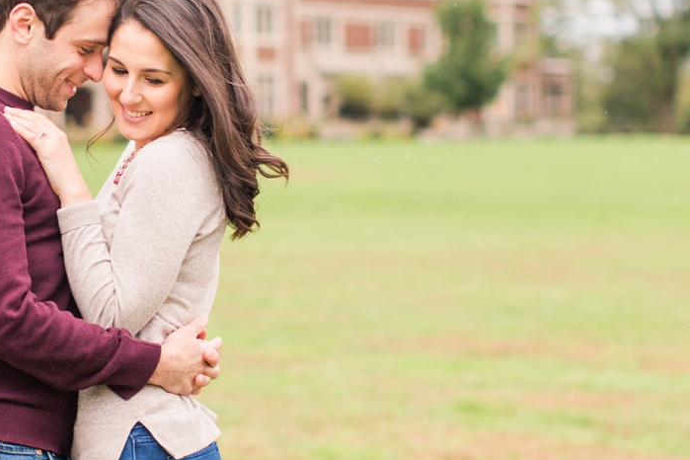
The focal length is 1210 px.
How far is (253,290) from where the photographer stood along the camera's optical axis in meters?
13.3

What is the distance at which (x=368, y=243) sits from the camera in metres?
17.3

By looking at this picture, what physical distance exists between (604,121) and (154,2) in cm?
6050

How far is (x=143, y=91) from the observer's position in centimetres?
238

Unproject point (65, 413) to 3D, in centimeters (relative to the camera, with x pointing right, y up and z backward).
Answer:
(-56, -37, -241)

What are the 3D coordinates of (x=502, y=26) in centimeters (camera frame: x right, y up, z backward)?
(766, 993, -5927)

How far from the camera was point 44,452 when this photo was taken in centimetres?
236

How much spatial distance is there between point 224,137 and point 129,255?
30 cm

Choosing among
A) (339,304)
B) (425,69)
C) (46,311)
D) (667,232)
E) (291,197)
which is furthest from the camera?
(425,69)

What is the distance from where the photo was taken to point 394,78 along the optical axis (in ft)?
177

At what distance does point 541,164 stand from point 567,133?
27522mm

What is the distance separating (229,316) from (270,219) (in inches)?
334

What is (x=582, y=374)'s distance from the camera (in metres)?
9.25

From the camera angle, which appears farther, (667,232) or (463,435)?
(667,232)

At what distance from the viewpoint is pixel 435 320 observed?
11.5 m

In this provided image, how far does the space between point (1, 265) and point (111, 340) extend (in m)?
0.25

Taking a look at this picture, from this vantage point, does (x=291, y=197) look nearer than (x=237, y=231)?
No

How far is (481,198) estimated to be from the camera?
2263cm

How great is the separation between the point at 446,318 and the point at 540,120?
47.5 metres

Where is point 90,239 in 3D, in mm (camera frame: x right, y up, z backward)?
(-489, -19, -2298)

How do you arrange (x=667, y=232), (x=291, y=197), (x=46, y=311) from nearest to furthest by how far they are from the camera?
(x=46, y=311) < (x=667, y=232) < (x=291, y=197)

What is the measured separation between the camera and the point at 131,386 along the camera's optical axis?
2346 mm

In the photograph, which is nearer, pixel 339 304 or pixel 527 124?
pixel 339 304
